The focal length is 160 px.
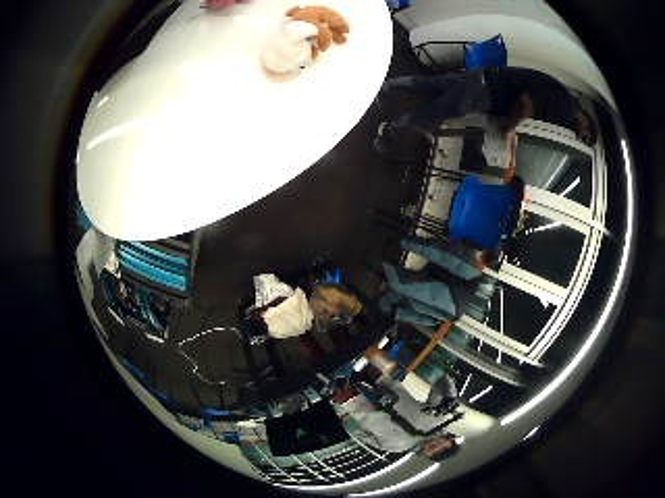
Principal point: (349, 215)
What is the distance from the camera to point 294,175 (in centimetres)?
28.3

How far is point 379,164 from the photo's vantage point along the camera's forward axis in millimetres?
1409

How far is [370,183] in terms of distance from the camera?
1.405 m

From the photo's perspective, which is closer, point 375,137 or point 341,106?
point 341,106

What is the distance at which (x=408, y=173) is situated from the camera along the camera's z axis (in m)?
1.734

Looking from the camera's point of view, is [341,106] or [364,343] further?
[364,343]

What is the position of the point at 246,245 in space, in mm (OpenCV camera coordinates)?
(-649, 220, 836)

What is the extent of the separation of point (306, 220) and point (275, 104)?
0.915 m

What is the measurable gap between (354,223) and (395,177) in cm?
69.6

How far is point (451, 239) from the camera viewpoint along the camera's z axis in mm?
991

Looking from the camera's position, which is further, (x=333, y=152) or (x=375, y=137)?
(x=375, y=137)

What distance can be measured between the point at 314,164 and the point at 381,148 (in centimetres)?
68.2

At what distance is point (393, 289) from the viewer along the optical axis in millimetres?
928

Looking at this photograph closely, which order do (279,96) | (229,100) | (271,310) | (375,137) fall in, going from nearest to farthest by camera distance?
(229,100), (279,96), (271,310), (375,137)

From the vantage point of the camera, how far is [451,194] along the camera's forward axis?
6.241 ft

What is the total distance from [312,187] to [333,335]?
1.222 meters

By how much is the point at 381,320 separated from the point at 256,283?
804 millimetres

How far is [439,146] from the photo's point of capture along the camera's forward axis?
6.590 ft

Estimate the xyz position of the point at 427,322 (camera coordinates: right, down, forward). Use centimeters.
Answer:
(56.3, 82.0, 89.1)

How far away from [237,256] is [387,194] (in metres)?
1.428

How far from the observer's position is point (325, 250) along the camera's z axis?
1.252 meters

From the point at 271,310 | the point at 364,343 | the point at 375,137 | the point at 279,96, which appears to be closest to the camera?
the point at 279,96

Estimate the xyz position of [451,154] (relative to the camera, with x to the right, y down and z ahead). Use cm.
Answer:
(148.4, -81.9, 191.1)
